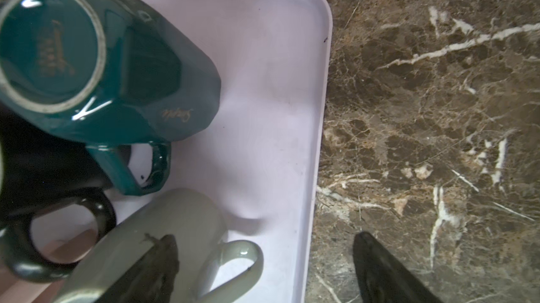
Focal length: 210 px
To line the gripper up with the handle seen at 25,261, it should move 0.130 meters left and 0.027 meters down.
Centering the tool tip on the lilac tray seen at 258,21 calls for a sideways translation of 0.006 meters left.
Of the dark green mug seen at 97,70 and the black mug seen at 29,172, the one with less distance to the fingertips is the dark green mug.
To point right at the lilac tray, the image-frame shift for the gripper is up.
